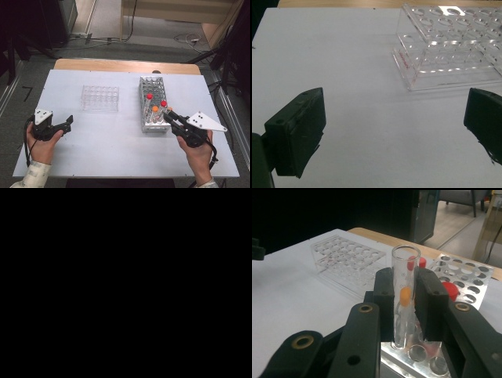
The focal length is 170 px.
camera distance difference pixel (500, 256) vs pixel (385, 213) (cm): 39
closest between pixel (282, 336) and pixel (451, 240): pixel (282, 336)
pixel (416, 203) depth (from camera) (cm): 147
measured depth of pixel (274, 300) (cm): 36
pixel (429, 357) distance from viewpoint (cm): 17
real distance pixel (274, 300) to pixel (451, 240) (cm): 227
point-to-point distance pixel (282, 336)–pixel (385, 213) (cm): 134
